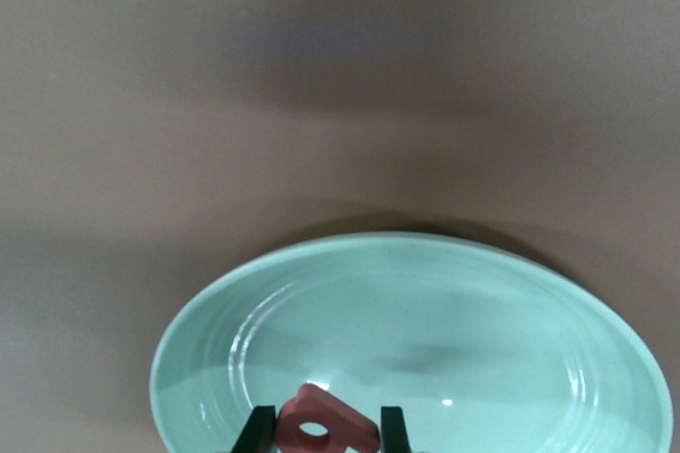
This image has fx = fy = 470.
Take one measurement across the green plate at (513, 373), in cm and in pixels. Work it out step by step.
Physical size ~ 17.1 cm
Edge pixels: (168, 328), (671, 407)
Size in the image = sqrt((671 - 168)**2 + (407 - 328)**2) = 509 px
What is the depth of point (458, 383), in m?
0.194
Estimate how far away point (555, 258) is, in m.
0.162
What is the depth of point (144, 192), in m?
0.165
